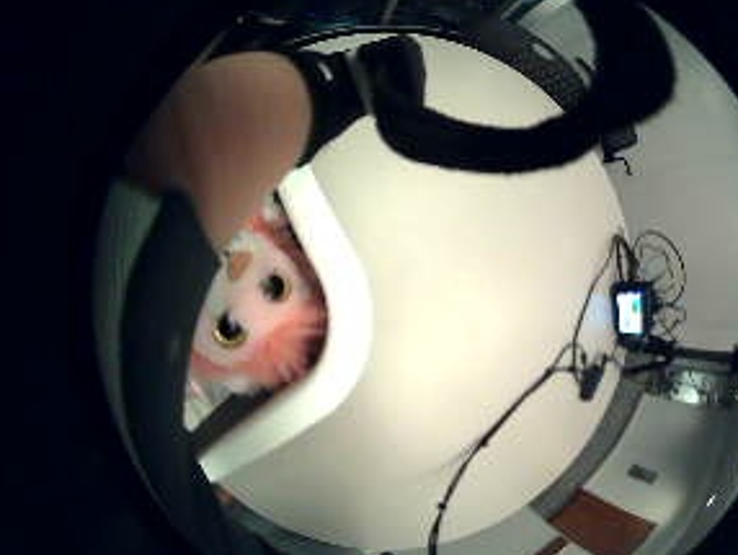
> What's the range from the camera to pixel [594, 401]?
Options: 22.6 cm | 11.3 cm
22.6 cm
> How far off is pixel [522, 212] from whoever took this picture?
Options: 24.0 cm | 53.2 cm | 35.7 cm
24.0 cm
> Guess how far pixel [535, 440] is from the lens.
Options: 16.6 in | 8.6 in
8.6 in
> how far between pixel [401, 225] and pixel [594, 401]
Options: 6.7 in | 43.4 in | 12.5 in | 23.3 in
23.3 in
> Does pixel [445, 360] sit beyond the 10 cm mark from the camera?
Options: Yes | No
Yes
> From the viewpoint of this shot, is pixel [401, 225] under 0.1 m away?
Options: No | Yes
No
